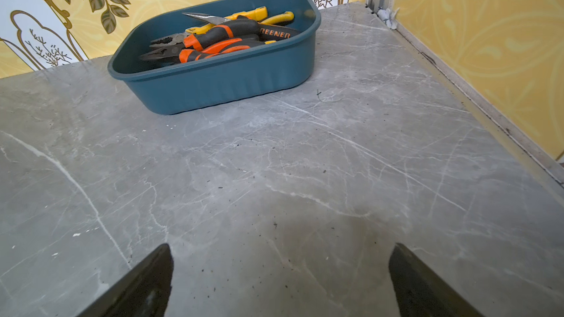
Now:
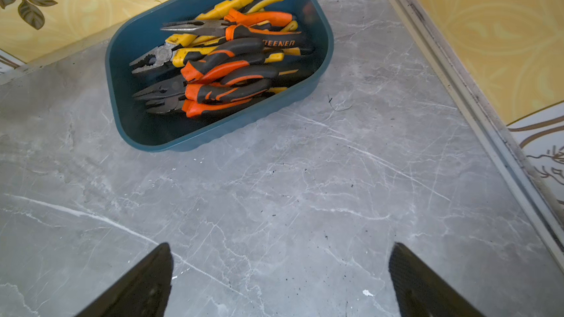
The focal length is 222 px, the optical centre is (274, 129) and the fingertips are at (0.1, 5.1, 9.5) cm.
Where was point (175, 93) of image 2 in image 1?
[171, 55]
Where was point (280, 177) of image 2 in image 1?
[243, 151]
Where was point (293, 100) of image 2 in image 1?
[277, 81]
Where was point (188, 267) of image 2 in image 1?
[98, 226]
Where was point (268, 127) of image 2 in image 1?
[248, 108]
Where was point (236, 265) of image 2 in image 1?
[150, 236]
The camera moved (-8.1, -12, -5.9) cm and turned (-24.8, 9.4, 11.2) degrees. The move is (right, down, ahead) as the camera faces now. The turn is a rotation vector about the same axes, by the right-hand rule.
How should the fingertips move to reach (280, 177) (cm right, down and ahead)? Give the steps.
Same point in image 1: (243, 151)
Lens distortion: small
Corrected for the turn = (243, 151) rotated by (24.8, -9.4, -11.2) degrees = (197, 62)
Shift in y = 62 - 177 = -115 px
Pixels from centre = 62 - 129 = -67 px
Depth = (focal length · move down - pixels from centre · move ahead) / shift = (222 · (-12) - (-67) · (-5.9)) / (-115) = (-2664 - 395.3) / (-115) = -3059.3 / (-115) = 26.6 cm
Right of the camera ≈ 0.7 cm
Down from the camera ≈ 5.4 cm
From the fingertips = (right, down, depth) - fingertips = (0.7, 5.4, 26.6) - (0.1, 5.1, 9.5) = (0.6, 0.3, 17.1) cm
Between the fingers? no
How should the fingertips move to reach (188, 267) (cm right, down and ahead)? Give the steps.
Same point in image 1: (98, 226)
Lens distortion: small
Corrected for the turn = (98, 226) rotated by (24.8, -9.4, -11.2) degrees = (73, 166)
Shift in x = 73 - 188 = -115 px
Pixels from centre = 73 - 274 = -201 px
Depth = (focal length · move right - pixels from centre · move ahead) / shift = (222 · (-8.1) - (-201) · (-5.9)) / (-115) = (-1798.2 - 1185.9) / (-115) = -2984.1 / (-115) = 25.9 cm
Right of the camera ≈ -10.1 cm
Down from the camera ≈ 15.0 cm
From the fingertips = (right, down, depth) - fingertips = (-10.1, 15.0, 25.9) - (0.1, 5.1, 9.5) = (-10.2, 9.9, 16.4) cm
Between the fingers? no
